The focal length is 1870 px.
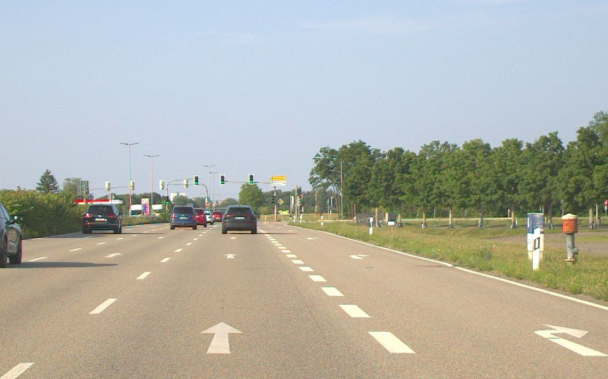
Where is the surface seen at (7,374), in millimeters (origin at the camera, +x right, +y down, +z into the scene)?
(-2565, 1599, 16099)

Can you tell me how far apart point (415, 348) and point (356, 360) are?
167 cm

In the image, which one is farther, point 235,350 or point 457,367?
point 235,350

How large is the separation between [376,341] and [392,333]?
1.13 m

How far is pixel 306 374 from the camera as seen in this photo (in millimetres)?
16529

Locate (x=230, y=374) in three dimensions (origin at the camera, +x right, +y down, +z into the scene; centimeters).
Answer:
(-65, 163, 1648)

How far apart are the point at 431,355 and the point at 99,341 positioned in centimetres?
365

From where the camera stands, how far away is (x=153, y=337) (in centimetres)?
2059

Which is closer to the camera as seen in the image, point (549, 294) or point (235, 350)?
point (235, 350)

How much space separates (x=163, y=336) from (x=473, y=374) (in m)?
5.24

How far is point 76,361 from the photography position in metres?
17.5

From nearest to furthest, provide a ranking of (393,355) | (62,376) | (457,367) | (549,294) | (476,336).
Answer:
(62,376) < (457,367) < (393,355) < (476,336) < (549,294)

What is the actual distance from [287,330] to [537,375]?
231 inches

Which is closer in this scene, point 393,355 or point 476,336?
point 393,355

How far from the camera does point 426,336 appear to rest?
2117 cm

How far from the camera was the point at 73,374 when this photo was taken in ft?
53.3

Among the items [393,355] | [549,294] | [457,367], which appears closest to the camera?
[457,367]

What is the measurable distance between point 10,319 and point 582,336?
7291mm

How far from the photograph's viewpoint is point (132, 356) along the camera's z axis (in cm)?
1816

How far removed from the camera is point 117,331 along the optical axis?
21.5 m

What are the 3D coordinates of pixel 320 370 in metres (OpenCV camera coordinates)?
(0.15, 1.62, 16.74)

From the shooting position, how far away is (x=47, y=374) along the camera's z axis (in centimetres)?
1619

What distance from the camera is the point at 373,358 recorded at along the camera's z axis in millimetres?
18149
